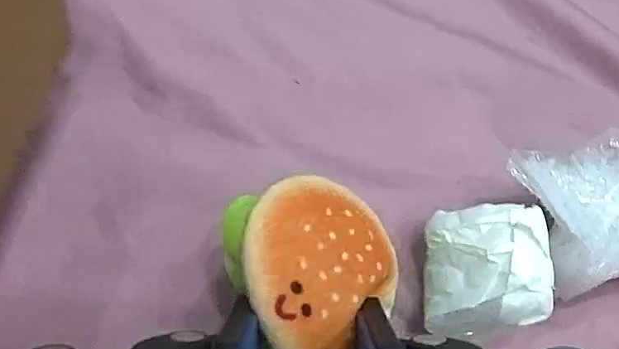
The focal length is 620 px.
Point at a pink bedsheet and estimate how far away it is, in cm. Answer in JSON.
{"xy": [382, 14], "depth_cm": 25.3}
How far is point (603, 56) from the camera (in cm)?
27.2
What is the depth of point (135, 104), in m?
0.211
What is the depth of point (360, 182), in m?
0.215
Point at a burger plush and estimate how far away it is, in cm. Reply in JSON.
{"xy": [309, 249], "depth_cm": 14.2}
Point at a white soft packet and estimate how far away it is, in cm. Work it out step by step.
Position in the image: (488, 276)
Edge pixels: (489, 204), (489, 330)
Size in pixels = 330 - 204 = 126 px
True size: about 4.0 cm
Depth = focal length * true size / size in pixels = 620 * 4.0 / 126 = 19.7 cm
